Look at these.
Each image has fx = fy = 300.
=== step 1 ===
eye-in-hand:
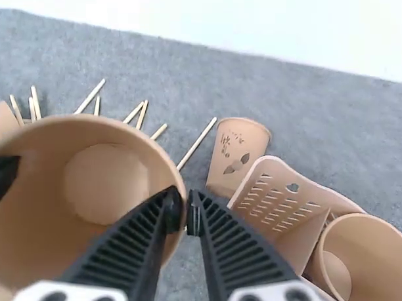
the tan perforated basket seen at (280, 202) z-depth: 277 mm.
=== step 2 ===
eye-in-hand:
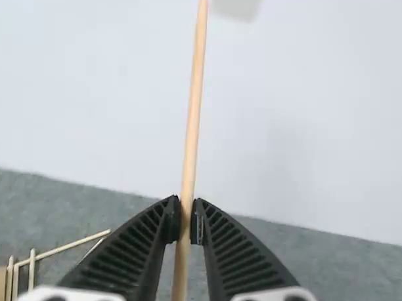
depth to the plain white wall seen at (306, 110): 420 mm.
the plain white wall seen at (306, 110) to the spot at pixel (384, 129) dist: 115 mm.
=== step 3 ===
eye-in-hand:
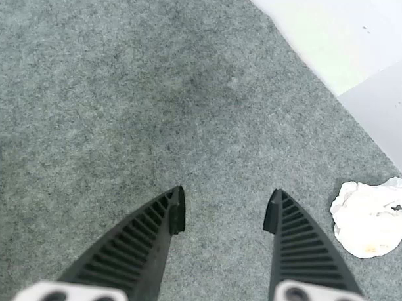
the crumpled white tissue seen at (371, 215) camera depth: 260 mm.
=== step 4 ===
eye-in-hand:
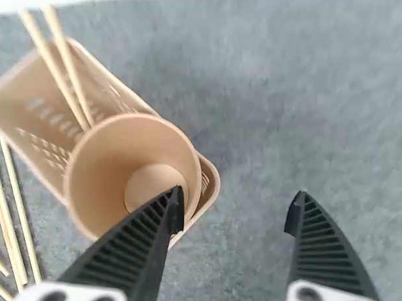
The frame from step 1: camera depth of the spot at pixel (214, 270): 87 mm.
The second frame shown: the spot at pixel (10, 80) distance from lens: 464 mm.
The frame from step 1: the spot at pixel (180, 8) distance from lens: 450 mm.
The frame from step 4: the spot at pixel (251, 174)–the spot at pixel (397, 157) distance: 172 mm.
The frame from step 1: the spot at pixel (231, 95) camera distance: 460 mm.
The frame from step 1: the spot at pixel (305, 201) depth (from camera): 255 mm.
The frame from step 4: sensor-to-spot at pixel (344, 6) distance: 389 mm.
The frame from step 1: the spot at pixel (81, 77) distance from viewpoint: 447 mm.
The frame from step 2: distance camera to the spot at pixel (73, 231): 472 mm.
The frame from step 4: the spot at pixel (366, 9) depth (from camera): 388 mm.
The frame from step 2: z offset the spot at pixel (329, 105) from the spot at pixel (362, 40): 56 mm.
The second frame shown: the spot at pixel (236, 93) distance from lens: 421 mm.
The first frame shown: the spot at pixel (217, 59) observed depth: 491 mm.
